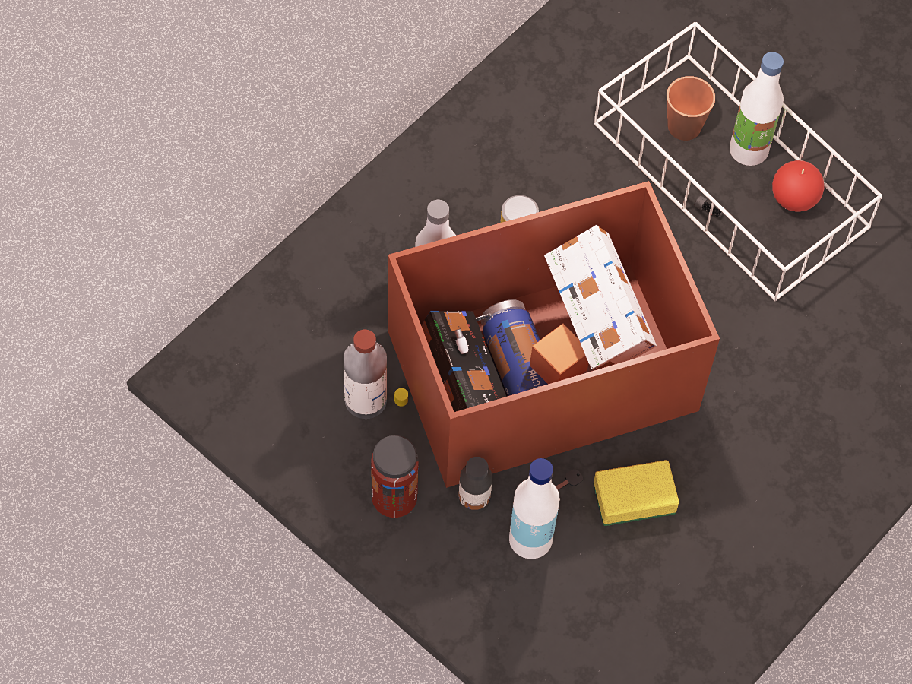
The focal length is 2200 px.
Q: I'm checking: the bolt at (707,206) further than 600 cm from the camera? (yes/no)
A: no
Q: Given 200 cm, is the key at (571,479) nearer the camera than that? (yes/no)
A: no
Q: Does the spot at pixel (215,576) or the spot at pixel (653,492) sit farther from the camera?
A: spot at pixel (215,576)
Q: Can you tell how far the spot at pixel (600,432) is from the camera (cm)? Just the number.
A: 307
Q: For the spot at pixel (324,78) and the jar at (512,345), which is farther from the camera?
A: spot at pixel (324,78)
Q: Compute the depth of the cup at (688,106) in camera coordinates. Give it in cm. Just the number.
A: 334
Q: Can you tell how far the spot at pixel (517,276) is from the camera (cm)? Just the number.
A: 314
